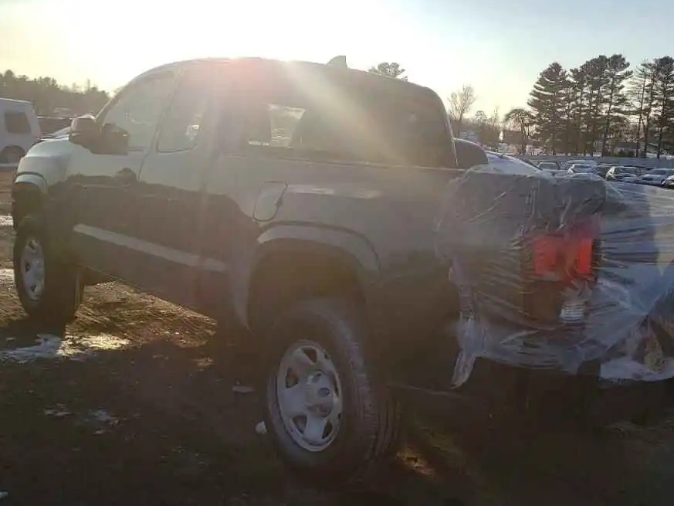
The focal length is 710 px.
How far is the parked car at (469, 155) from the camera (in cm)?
550.8
